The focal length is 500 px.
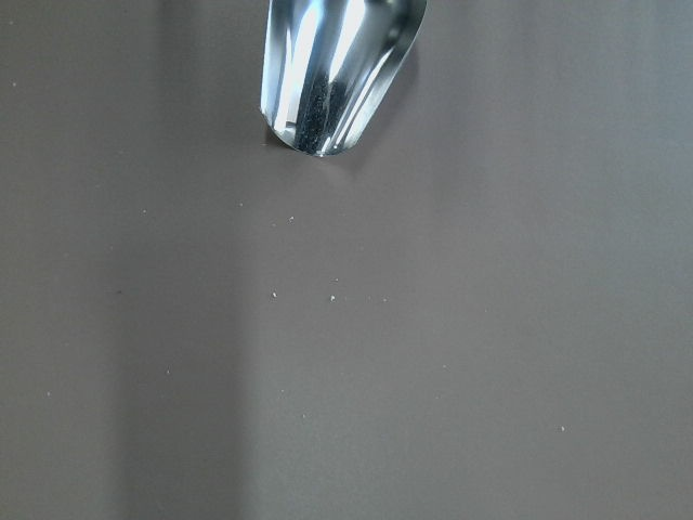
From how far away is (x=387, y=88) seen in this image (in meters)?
0.33

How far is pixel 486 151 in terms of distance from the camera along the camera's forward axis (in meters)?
0.35

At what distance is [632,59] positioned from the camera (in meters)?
0.36

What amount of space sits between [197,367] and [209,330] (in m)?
0.03

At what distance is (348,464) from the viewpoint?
355 millimetres

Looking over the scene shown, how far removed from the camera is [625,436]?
36.2 centimetres

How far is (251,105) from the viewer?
0.35 meters

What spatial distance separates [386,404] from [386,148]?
0.18 m

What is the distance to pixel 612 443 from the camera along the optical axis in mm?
362

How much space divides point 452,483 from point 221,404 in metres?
0.17

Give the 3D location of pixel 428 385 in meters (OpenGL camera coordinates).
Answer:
(0.057, -0.090, -0.356)

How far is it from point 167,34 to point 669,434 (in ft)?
1.50

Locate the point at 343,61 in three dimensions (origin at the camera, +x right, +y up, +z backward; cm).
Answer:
(-0.3, 12.9, -32.8)

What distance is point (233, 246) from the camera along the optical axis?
0.35m

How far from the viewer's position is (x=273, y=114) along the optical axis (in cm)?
33.1

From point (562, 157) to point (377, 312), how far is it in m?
0.17

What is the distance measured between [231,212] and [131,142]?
0.275ft

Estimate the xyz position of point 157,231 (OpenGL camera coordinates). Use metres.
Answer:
(-0.132, 0.019, -0.348)
